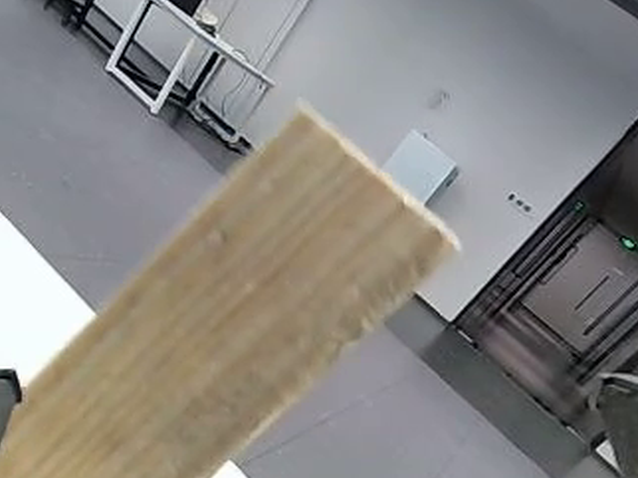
The depth of point (248, 167) is 12 cm.
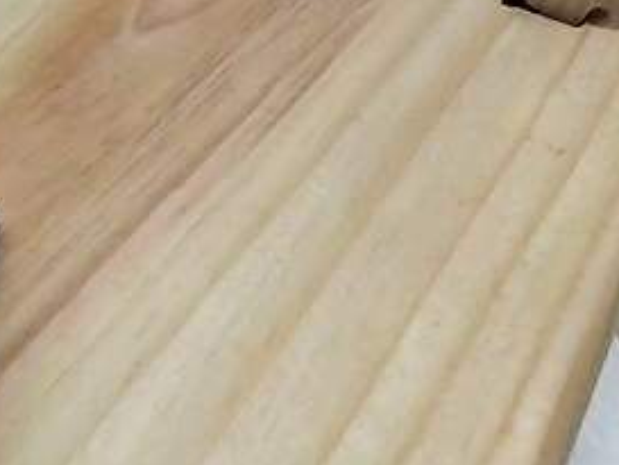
The depth of point (497, 402) is 8 cm.
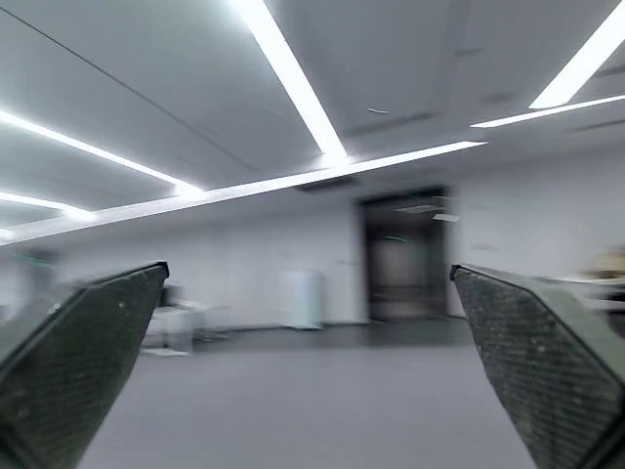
The depth of point (41, 349) is 5 cm.
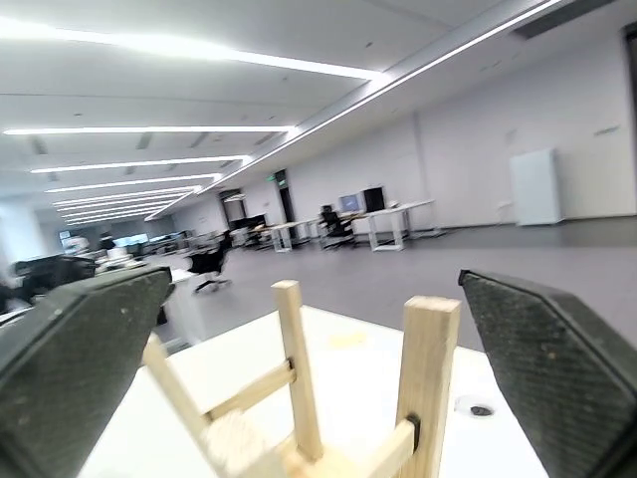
The depth of point (589, 355) is 6 cm.
